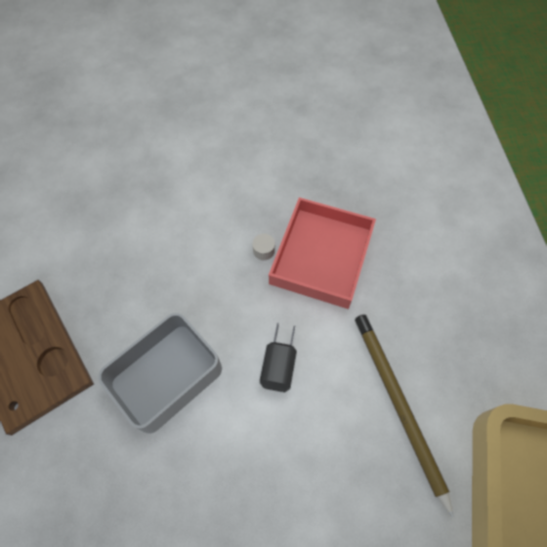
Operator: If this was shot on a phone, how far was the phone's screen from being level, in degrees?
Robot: 26
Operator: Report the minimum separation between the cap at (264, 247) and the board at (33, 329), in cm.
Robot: 15.9
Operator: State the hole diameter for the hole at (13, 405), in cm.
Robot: 0.7
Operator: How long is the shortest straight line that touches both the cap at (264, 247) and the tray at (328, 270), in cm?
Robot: 0.5
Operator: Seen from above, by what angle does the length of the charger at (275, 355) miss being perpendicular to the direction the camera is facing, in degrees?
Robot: 79
